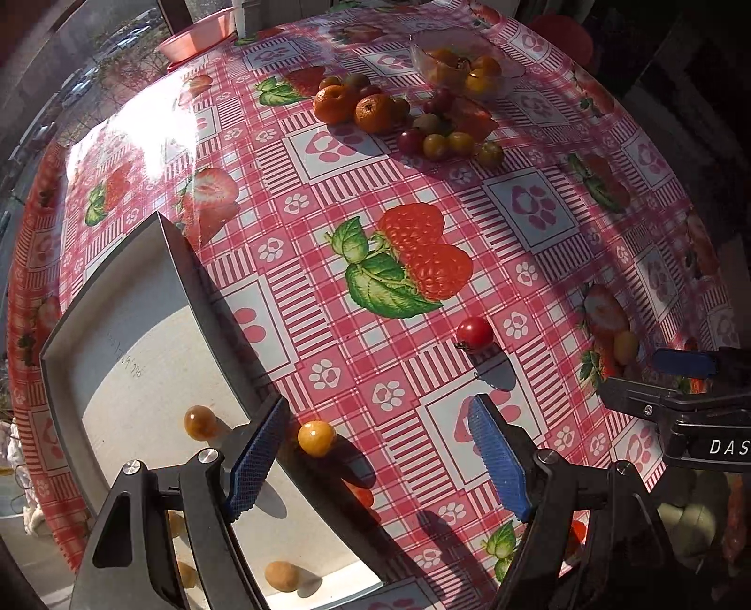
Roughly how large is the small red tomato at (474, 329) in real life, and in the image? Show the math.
True size ≈ 2.0 cm
Endpoints: (473, 351), (476, 317)
Size in the image = √((476 - 473)² + (351 - 317)²) = 34 px
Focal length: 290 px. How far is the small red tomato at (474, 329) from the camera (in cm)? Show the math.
Depth = focal length · true size / size in the image = 290 · 2.0 / 34 = 17.1 cm
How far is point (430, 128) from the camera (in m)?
0.191
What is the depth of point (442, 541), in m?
0.149
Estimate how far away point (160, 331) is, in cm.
16.5
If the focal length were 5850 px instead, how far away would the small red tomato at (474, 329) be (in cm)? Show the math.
Depth = focal length · true size / size in the image = 5850 · 2.0 / 34 = 344.1 cm
